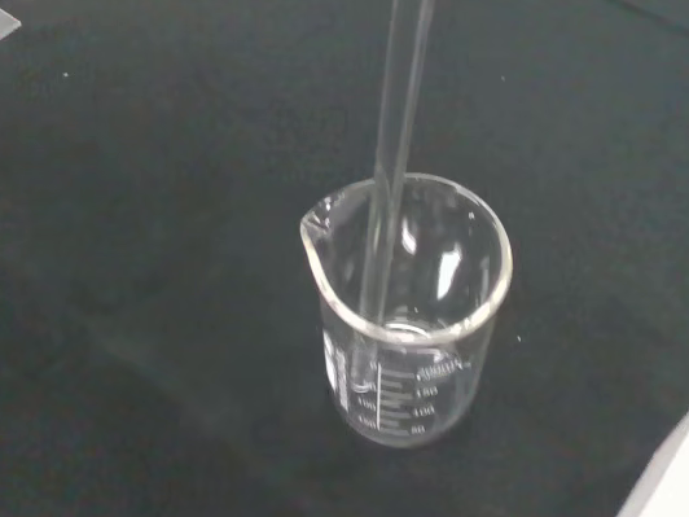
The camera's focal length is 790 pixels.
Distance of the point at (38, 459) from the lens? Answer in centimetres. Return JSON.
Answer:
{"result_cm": 33.1}
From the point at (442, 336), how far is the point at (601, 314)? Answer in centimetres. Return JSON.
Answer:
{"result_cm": 14.2}
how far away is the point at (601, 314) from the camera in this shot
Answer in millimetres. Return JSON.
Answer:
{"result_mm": 365}
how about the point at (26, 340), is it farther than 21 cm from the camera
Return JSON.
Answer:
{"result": true}
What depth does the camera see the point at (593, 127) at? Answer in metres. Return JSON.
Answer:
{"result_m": 0.430}
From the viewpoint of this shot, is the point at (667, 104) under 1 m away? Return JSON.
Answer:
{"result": true}
